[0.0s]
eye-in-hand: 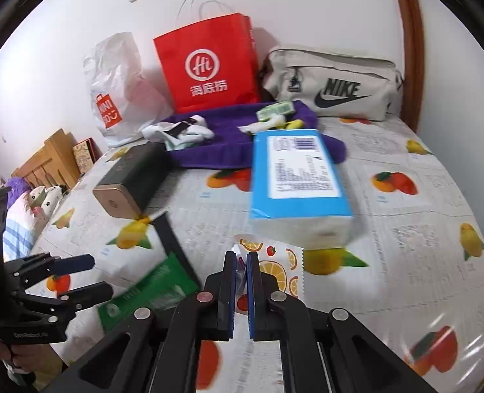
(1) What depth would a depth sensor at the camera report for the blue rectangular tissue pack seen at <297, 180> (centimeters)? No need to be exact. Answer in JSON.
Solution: {"value_cm": 18}
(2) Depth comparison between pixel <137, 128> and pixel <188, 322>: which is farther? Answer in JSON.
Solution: {"value": "pixel <137, 128>"}
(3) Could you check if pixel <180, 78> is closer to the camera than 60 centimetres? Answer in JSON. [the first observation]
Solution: {"value": true}
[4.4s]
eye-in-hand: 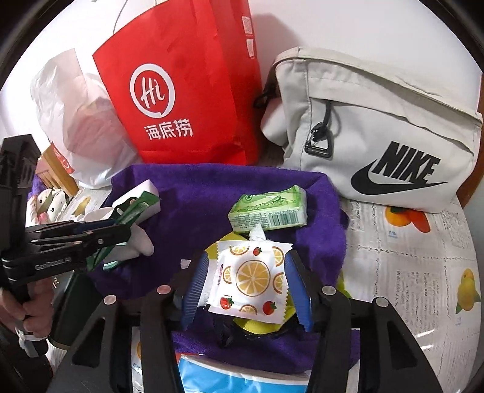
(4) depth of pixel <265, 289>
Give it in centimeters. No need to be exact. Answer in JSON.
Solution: {"value_cm": 12}
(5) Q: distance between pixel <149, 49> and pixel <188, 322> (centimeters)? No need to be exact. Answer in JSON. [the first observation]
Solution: {"value_cm": 72}
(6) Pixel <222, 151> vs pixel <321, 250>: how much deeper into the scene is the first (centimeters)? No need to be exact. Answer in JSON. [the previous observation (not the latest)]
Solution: {"value_cm": 11}
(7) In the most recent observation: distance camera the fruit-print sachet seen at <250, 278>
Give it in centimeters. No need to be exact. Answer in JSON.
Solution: {"value_cm": 13}
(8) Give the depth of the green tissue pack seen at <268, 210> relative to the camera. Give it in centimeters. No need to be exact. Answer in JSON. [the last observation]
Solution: {"value_cm": 17}
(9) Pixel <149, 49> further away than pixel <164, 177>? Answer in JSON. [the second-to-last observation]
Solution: {"value": true}
